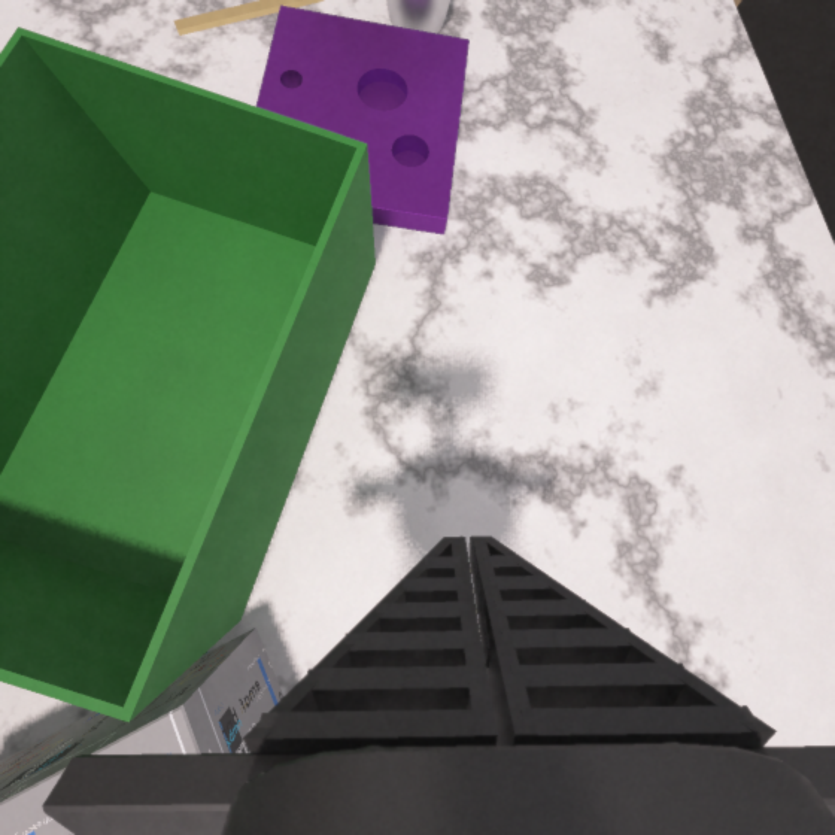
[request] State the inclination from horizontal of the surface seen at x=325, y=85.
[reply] 0°
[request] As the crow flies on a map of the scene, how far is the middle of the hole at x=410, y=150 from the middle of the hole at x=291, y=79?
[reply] 10.3 cm
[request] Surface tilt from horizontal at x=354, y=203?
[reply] 90°
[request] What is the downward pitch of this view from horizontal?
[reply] 79°
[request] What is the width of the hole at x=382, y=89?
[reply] 3.8 cm
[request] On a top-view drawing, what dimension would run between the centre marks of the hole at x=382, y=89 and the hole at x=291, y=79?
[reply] 6.7 cm
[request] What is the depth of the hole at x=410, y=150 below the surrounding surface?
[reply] 1.3 cm
